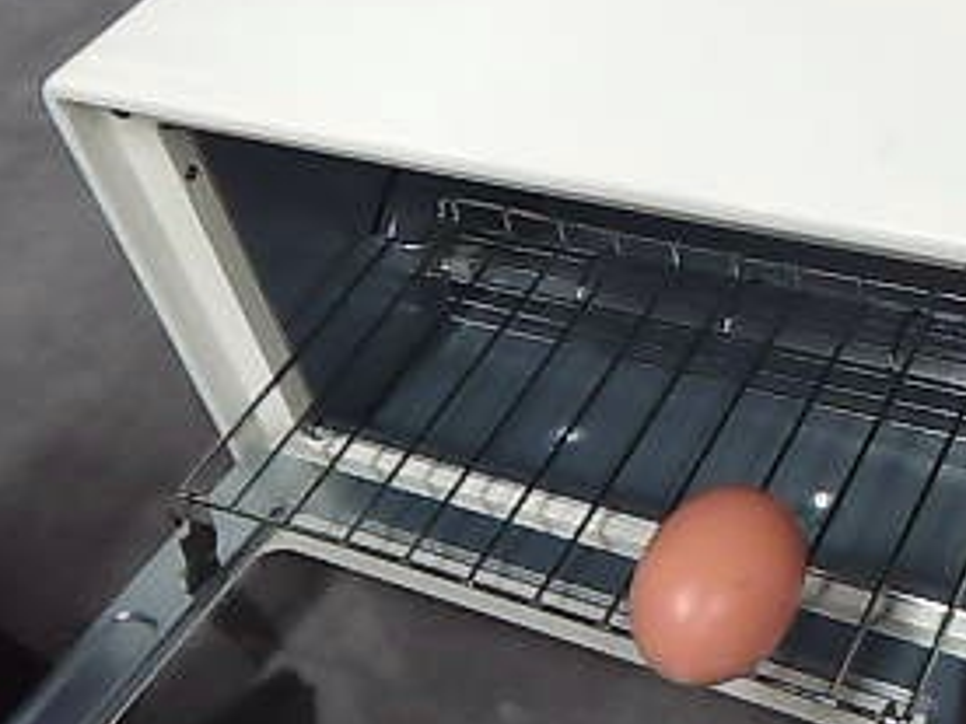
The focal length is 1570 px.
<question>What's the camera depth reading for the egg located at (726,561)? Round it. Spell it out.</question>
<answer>forty-three centimetres</answer>
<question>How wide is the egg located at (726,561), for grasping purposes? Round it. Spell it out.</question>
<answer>four centimetres</answer>
